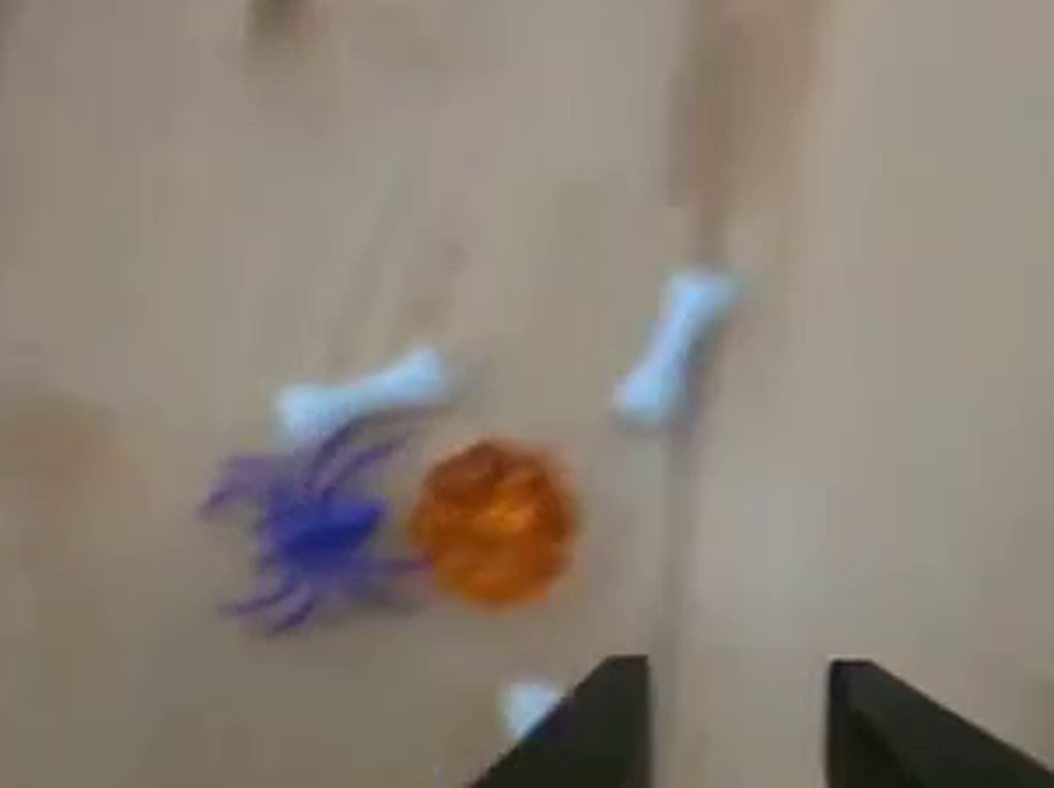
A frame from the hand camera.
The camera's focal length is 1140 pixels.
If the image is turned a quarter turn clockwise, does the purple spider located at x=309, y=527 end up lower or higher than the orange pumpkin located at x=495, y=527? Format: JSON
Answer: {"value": "higher"}
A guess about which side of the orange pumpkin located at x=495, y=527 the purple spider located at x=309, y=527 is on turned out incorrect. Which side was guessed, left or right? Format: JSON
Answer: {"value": "right"}
